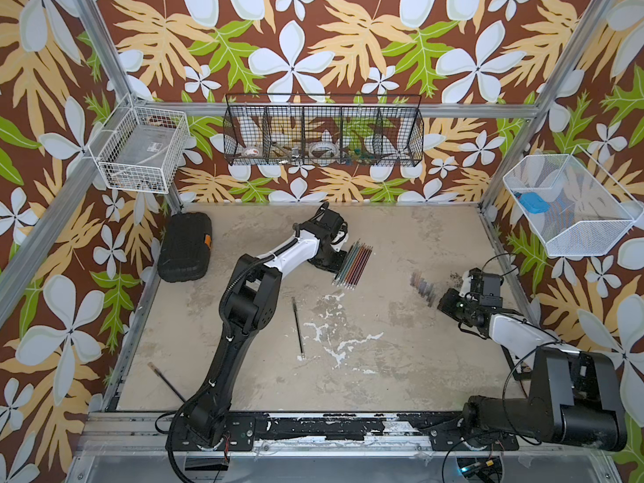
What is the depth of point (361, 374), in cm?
84.6
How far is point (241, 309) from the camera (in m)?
0.62
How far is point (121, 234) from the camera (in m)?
0.92
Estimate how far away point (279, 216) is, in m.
1.20
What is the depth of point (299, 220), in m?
1.18
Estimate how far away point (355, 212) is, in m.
1.22
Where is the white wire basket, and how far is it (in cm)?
(133, 161), 83.0 cm
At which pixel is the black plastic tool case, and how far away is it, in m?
(185, 249), 1.019 m
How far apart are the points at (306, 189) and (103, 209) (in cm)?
65.6
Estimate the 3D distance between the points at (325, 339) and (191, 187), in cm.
76.0
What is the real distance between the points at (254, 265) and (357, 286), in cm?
46.6
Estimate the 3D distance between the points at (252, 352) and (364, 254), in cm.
46.8
